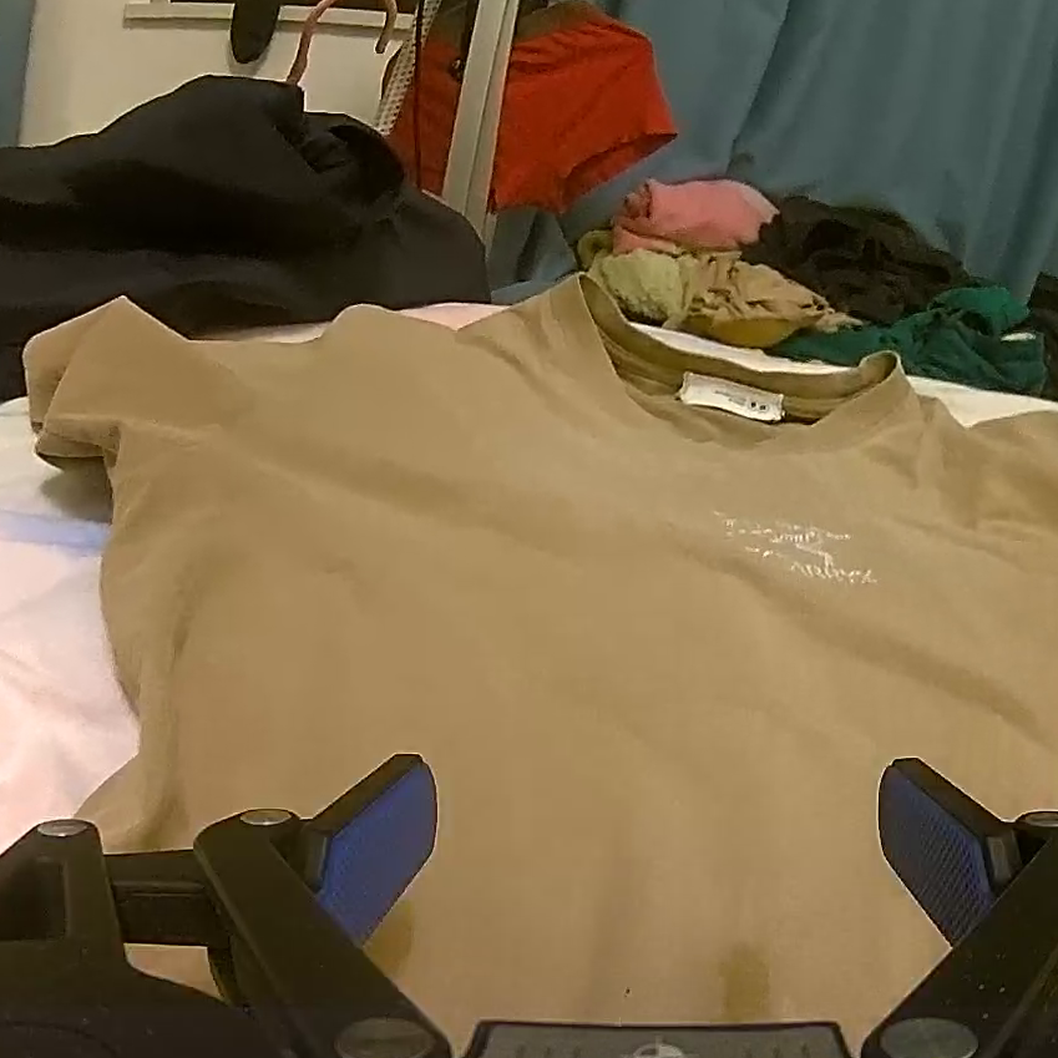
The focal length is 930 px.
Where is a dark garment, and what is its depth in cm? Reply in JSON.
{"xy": [870, 263], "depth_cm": 132.8}
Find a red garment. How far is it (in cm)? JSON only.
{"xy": [586, 111], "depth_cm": 111.8}
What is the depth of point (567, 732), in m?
0.257
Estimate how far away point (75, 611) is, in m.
0.251
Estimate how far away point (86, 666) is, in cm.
23.4
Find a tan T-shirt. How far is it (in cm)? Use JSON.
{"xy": [654, 634], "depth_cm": 30.3}
